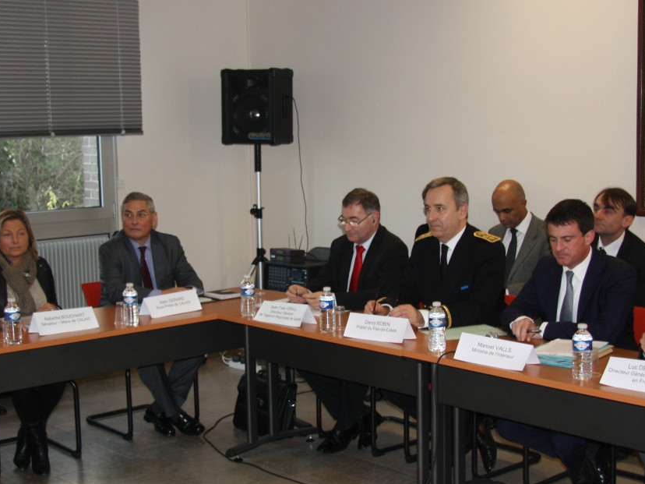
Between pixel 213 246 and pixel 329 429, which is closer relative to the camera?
pixel 329 429

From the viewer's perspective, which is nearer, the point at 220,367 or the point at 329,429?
the point at 329,429

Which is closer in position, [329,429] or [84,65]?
[329,429]

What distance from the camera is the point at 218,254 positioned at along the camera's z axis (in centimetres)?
733

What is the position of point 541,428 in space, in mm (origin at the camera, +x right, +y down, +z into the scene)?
(855, 730, 3448)

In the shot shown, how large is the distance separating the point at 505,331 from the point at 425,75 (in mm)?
2784

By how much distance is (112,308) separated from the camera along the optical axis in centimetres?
456

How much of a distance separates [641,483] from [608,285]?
1.07m

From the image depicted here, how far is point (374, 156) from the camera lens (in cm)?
651

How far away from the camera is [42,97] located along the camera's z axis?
6.23 metres

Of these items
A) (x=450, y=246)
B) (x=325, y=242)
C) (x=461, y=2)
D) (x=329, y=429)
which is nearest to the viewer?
(x=450, y=246)

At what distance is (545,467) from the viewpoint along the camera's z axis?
4269 millimetres

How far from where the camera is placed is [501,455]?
444 centimetres

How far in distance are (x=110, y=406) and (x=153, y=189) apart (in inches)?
79.9

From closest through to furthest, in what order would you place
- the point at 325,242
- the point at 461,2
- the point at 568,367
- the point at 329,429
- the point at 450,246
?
the point at 568,367
the point at 450,246
the point at 329,429
the point at 461,2
the point at 325,242

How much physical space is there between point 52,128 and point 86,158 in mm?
451

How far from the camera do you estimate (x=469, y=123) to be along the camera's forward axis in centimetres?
586

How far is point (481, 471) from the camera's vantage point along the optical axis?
4232 millimetres

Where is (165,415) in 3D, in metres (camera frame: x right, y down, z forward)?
(-0.89, 0.99, 4.90)

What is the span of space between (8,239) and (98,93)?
8.15 feet

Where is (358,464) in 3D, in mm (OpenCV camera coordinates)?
(179, 1107, 4327)

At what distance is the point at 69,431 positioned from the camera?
4.93m

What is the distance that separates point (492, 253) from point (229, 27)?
400 cm
